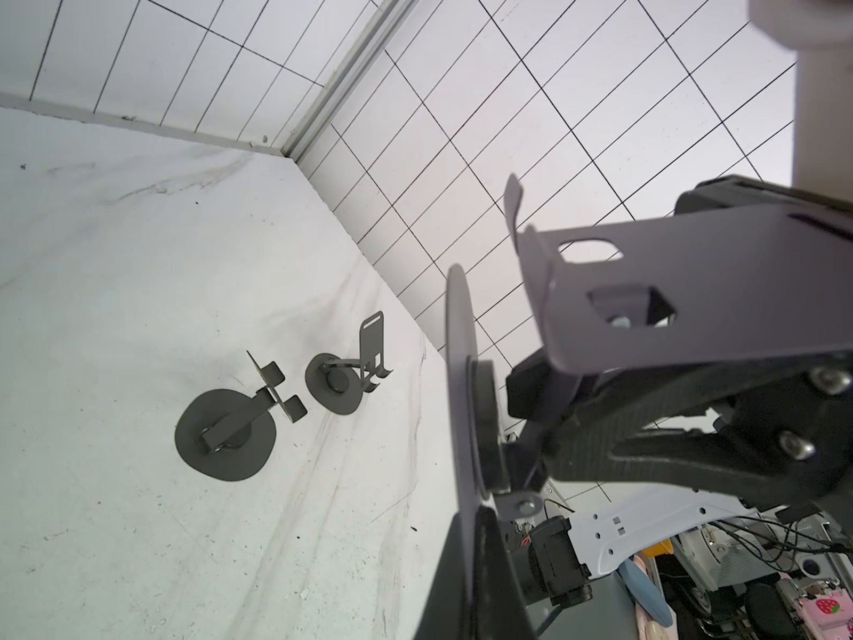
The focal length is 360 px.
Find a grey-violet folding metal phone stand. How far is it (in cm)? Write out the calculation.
Pixel: (335, 385)
Edges: (315, 398), (383, 348)
Apparent size = √((383 − 315)² + (398 − 348)²) = 84 px
Real size ≈ 9.9 cm
Depth = focal length × real size ÷ apparent size = 360 × 9.9 ÷ 84 = 42.4 cm
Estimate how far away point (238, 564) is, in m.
0.29
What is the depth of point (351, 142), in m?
0.71
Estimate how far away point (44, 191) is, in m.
0.32
